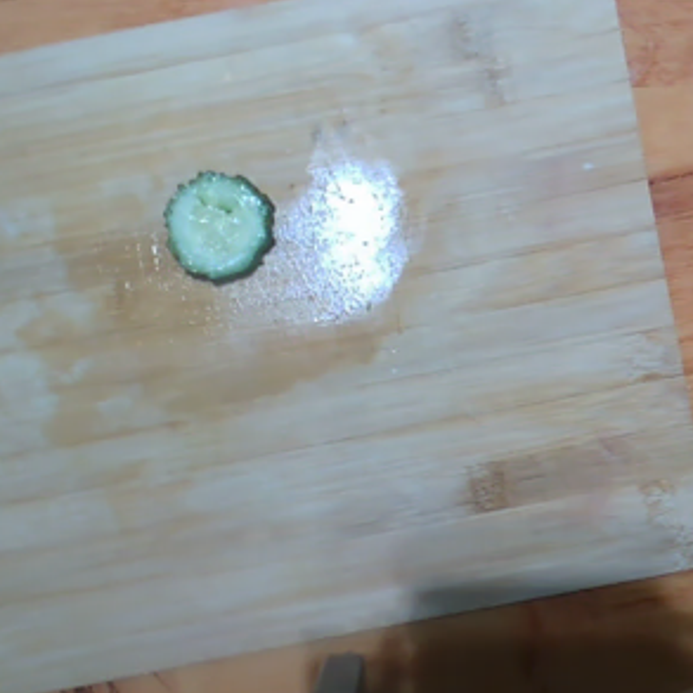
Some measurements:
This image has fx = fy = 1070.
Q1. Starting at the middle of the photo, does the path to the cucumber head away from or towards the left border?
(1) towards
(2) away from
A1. (1) towards

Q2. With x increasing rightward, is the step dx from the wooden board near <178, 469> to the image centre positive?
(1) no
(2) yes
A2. (2) yes

